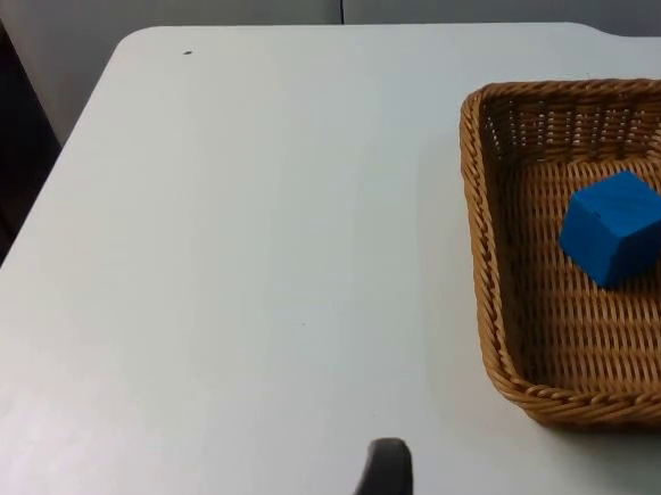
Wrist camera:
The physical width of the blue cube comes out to 76 millimetres.
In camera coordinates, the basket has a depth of 458 millimetres.
